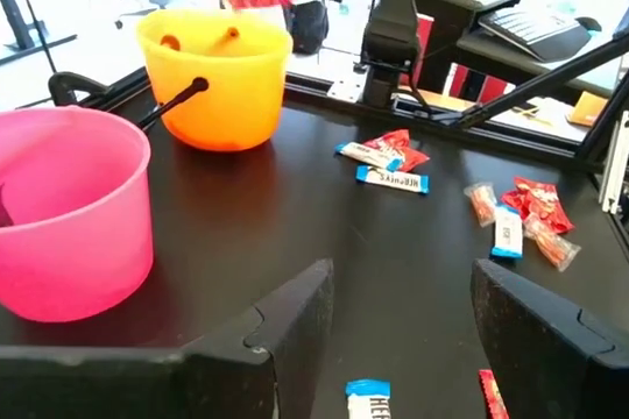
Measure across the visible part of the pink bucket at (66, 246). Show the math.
Real size ≈ 17.1 cm
Edge pixels: (66, 107), (66, 320)
Size in the image = 320 - 107 = 213 px
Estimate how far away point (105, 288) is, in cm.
28.6
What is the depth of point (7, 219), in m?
0.311
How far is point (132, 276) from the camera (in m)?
0.309
